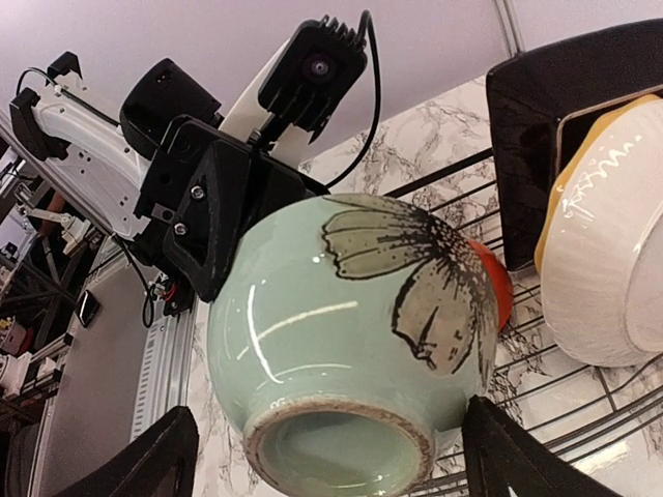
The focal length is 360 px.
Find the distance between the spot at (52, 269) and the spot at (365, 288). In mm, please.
Around 4014 mm, point to point.
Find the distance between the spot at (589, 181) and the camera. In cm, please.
It's 16.1 cm away.
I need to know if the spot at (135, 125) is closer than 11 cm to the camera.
nope
